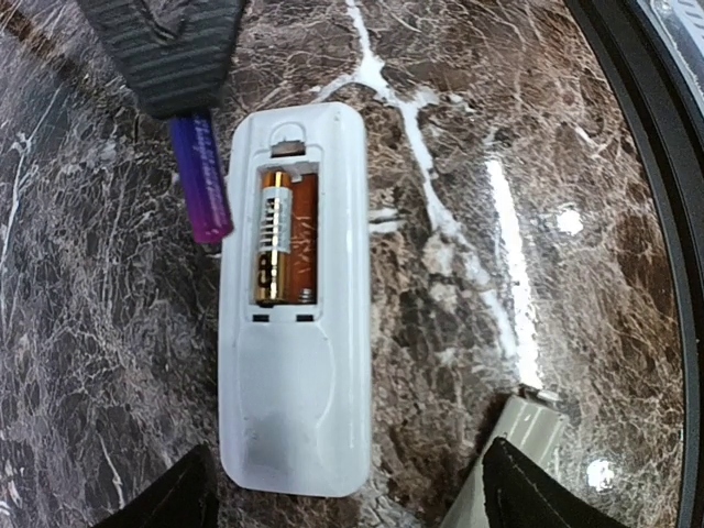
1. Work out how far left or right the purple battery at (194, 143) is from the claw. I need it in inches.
Compared with the fingertips, the purple battery sits off to the side by 1.3 in left.
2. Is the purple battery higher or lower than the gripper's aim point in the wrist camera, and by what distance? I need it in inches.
In the eye-in-hand camera, the up/down gap between the gripper's aim and the purple battery is 3.2 in up.
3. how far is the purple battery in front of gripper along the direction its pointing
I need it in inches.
The along-axis distance from the fingertips to the purple battery works out to 0.5 in.
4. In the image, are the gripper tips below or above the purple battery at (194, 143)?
In the image, the gripper tips are below the purple battery at (194, 143).
